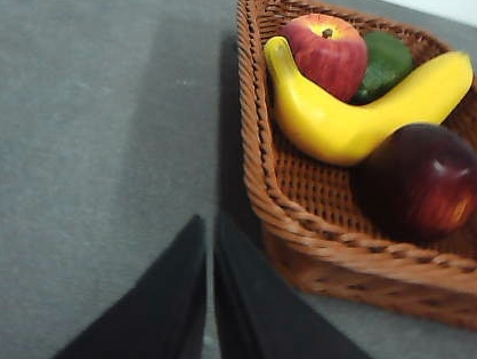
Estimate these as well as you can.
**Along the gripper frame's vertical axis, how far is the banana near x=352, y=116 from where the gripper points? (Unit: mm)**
The up/down offset of the banana near x=352, y=116 from the tool axis, in the gripper's frame, is 49 millimeters down.

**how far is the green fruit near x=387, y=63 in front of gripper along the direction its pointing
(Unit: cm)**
Estimated 27.8 centimeters.

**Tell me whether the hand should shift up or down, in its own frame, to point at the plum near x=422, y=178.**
In the end effector's frame, the vertical direction toward the plum near x=422, y=178 is down.

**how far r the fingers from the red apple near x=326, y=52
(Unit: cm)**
roughly 24.3 centimeters

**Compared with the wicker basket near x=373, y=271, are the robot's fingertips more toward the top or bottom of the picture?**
The robot's fingertips are closer to the top edge than the wicker basket near x=373, y=271.

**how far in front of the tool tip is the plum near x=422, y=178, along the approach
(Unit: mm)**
About 143 millimeters, forward only.

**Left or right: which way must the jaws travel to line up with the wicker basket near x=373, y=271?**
Pretty sure it's right.

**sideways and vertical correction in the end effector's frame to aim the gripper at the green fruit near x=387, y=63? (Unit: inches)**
To line the gripper up with the green fruit near x=387, y=63 in its own frame, it should move 5.3 inches right and 1.5 inches down.

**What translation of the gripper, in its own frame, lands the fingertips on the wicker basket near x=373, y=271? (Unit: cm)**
Move the gripper 6.6 centimeters right, 6.9 centimeters down and 7.2 centimeters forward.

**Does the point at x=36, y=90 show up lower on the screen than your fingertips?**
No.

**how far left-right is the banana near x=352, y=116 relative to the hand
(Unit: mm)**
Roughly 87 millimeters right for the banana near x=352, y=116.

